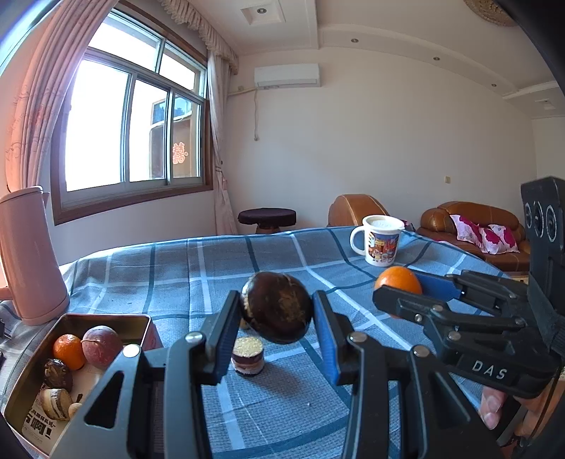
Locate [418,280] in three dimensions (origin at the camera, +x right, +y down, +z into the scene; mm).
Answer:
(109, 30, 137)

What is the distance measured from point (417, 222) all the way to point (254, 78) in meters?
2.797

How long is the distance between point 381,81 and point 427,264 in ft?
9.058

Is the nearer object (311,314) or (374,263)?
(311,314)

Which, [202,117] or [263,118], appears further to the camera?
[263,118]

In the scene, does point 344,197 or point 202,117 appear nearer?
point 344,197

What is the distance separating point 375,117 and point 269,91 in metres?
1.337

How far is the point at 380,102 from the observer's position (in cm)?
201.2

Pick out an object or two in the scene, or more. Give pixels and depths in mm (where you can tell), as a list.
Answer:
- pink kettle (28, 258)
- orange (397, 279): 135 mm
- lidded cartoon mug (380, 240): 425 mm
- dark brown oval fruit (277, 311): 103 mm
- small layered cake (248, 357): 181 mm
- open metal tin (21, 388)

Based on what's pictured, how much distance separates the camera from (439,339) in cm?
7.7

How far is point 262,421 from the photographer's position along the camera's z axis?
0.443 feet

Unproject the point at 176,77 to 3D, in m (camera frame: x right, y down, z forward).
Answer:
(-1.018, -1.670, 1.542)

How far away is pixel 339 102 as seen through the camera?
2.118 m

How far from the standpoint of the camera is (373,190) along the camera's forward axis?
92.12 inches

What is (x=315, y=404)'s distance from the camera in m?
0.151

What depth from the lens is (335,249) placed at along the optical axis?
1.623 feet

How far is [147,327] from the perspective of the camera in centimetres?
18.2

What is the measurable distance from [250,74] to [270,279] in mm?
3020
